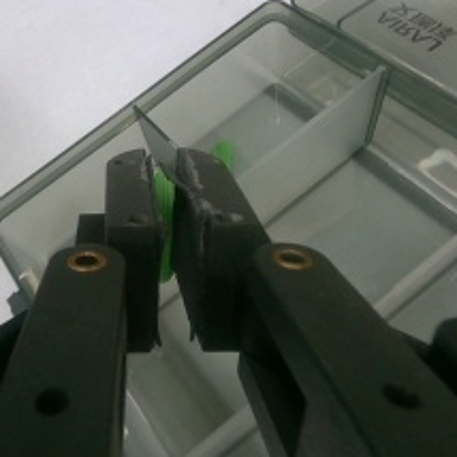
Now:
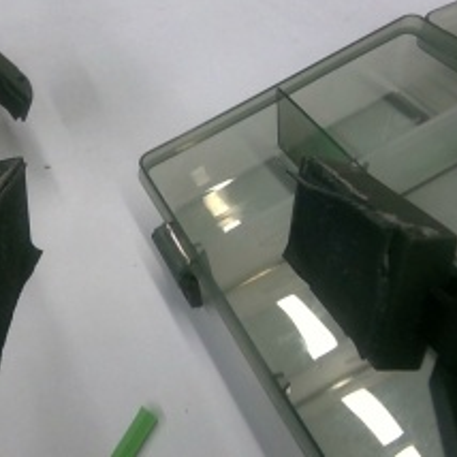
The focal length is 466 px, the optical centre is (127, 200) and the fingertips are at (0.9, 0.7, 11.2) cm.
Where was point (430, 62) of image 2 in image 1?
[305, 49]
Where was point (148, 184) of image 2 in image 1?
out of view
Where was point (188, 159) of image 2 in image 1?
[49, 197]
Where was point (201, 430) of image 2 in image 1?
out of view
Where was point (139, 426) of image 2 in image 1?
out of view
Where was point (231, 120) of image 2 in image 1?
[86, 150]
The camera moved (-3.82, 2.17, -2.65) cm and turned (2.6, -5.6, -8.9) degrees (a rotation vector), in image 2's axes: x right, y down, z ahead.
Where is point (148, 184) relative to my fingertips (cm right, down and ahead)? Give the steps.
Match in image 1: out of view, so can't triangulate
Estimated depth ≈ 17.9 cm
Right of the camera = (x - centre x) * depth / focal length = (148 - 127) * 17.9 / 466 = 0.8 cm
Down from the camera = (y - centre y) * depth / focal length = (184 - 200) * 17.9 / 466 = -0.6 cm
From the fingertips = (right, down, depth) - fingertips = (0.8, -0.6, 17.9) - (0.9, 0.7, 11.2) = (-0.1, -1.3, 6.7) cm
Would the fingertips close on that exact spot? no
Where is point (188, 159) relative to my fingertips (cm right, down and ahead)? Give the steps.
Match in image 1: (49, 197)
Lens distortion: small
Without the rotation = (49, 197) rotated by (-2.6, 5.6, 8.9) degrees = (95, 210)
Disparity in x = 95 - 188 = -93 px
Pixels from centre = 95 - 127 = -32 px
Depth = (focal length * move right - pixels from centre * move ahead) / disparity = (466 * (-3.82) - (-32) * (-2.65)) / (-93) = (-1780.12 - 84.8) / (-93) = -1864.92 / (-93) = 20.1 cm
Right of the camera = (x - centre x) * depth / focal length = (188 - 127) * 20.1 / 466 = 2.6 cm
Down from the camera = (y - centre y) * depth / focal length = (159 - 200) * 20.1 / 466 = -1.8 cm
From the fingertips = (right, down, depth) - fingertips = (2.6, -1.8, 20.1) - (0.9, 0.7, 11.2) = (1.7, -2.5, 8.9) cm
Would the fingertips close on that exact spot? no
